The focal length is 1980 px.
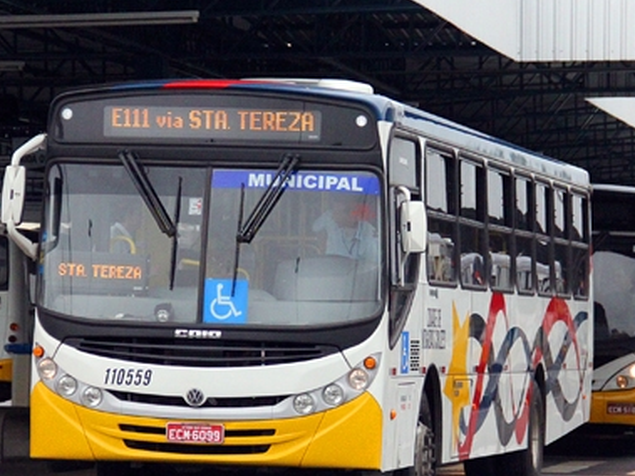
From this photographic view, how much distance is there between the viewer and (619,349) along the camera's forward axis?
954 inches

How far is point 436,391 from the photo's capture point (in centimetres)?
1529

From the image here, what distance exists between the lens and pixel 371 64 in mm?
32869

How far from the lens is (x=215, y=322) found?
534 inches

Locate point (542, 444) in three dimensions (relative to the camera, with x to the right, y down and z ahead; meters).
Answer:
(2.16, 1.99, 19.00)

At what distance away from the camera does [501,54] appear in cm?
2837

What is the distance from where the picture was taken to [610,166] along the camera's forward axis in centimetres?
5500

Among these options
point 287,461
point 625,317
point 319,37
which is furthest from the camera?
point 319,37

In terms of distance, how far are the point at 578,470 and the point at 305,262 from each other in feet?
30.9

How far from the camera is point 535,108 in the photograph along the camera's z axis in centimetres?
4229

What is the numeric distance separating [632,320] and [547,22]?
6207 millimetres

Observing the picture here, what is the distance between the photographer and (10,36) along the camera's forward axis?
33.4 m

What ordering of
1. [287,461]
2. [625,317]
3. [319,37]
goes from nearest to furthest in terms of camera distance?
[287,461] → [625,317] → [319,37]

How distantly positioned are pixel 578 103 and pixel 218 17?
1418 centimetres

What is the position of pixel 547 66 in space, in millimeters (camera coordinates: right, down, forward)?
(3535, -2645, 30504)

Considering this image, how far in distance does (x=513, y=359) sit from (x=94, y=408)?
518cm

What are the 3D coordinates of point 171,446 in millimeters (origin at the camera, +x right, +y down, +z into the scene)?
(-1003, 1436, 13656)

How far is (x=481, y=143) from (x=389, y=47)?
15108 mm

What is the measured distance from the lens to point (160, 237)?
13775 millimetres

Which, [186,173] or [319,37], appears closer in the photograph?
[186,173]

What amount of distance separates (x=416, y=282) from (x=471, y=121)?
90.9ft

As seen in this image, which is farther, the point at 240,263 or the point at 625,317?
the point at 625,317

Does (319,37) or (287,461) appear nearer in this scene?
(287,461)
